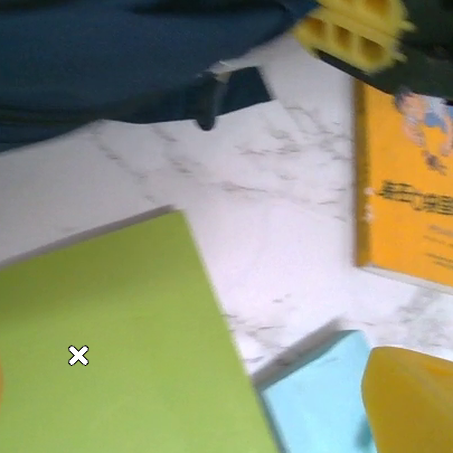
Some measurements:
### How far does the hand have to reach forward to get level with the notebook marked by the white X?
0.075 meters

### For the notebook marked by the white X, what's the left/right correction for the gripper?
left by 0.047 meters

